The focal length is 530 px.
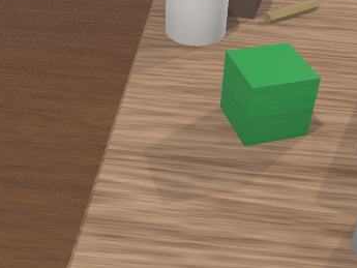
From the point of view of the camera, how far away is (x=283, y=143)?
0.28 meters

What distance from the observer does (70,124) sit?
1.38 meters

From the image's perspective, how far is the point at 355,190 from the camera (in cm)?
25.0

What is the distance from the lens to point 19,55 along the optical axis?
163.8cm

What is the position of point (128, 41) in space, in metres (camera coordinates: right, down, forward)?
(-0.163, -0.301, 1.724)

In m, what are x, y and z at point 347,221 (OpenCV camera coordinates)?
(0.075, 0.039, 0.235)

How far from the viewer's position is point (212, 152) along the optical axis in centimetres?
26.8

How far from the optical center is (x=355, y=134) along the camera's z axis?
0.28m

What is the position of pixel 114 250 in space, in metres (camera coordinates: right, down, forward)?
(-0.027, 0.049, 0.218)

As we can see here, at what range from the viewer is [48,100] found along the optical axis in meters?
1.46

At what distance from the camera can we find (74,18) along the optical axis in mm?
1842

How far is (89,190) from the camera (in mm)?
1192
